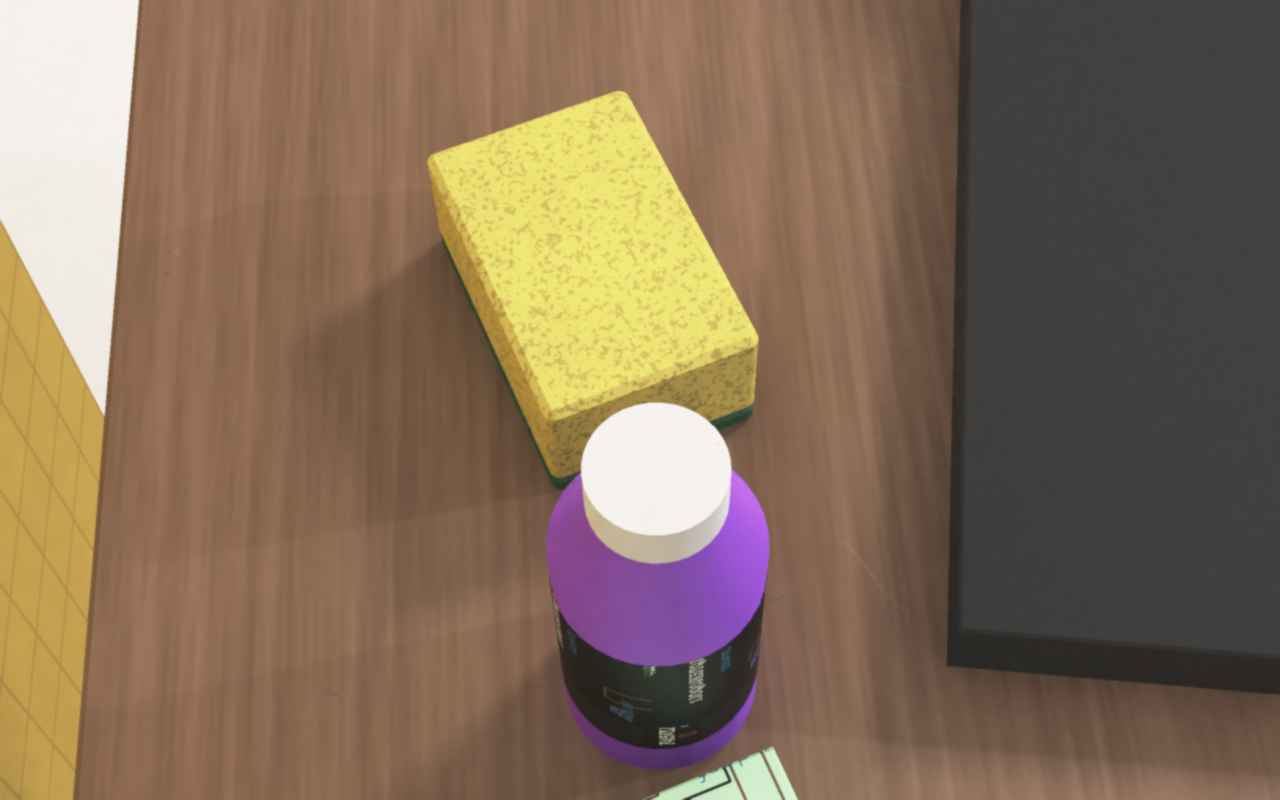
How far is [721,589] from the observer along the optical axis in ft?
1.301

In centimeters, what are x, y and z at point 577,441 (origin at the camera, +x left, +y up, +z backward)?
(1.6, -1.1, -48.6)

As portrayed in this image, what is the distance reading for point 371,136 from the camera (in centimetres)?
56.6

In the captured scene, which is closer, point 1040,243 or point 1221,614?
point 1221,614

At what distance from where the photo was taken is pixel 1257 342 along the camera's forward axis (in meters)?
0.497

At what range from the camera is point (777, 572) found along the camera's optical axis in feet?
1.616

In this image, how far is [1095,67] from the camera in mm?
544

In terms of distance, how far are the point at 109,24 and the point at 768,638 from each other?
112.9cm

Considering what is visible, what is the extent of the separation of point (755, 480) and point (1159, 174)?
5.55 inches

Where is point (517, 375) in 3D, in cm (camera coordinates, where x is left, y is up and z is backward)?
(3.2, 0.6, -49.3)

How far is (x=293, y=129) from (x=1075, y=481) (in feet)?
0.826

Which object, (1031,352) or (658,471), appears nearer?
(658,471)

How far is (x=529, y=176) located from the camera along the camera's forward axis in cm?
50.7

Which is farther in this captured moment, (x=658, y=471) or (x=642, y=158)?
(x=642, y=158)

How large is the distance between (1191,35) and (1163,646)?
0.192 meters

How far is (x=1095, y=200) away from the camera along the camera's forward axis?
520 mm

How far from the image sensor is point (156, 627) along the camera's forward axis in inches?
19.20

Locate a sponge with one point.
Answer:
(591,277)
